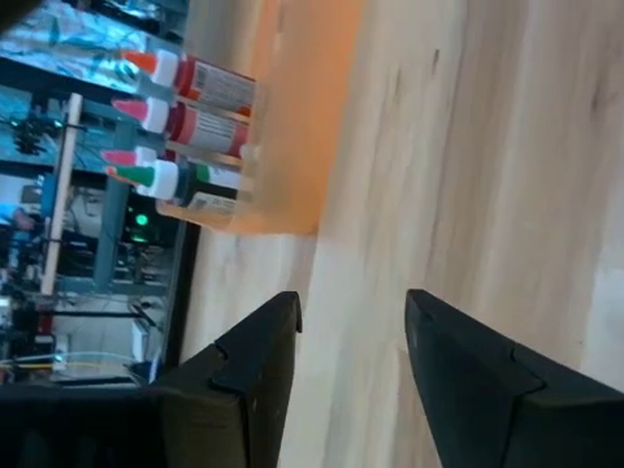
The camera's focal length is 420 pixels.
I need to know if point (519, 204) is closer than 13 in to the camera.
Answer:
yes
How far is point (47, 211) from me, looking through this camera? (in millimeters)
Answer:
approx. 2373 mm
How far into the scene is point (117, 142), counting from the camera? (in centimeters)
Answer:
approx. 275.9 cm
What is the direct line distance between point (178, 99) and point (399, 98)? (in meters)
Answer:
approx. 0.203 m
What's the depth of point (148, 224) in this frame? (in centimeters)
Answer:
approx. 264.9 cm
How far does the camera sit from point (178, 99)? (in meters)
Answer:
approx. 0.358 m
